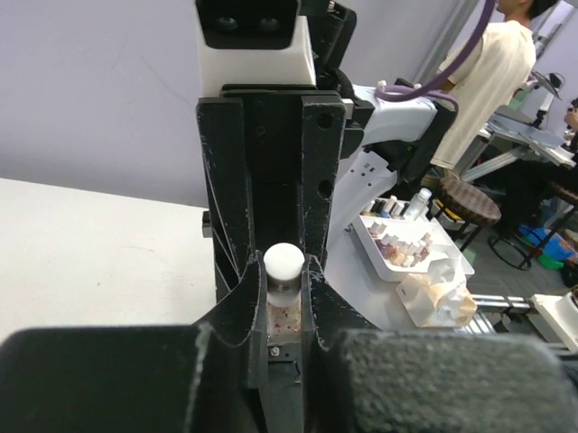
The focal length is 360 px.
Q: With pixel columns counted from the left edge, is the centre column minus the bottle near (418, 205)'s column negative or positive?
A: negative
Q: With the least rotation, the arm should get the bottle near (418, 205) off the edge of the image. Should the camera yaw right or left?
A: left
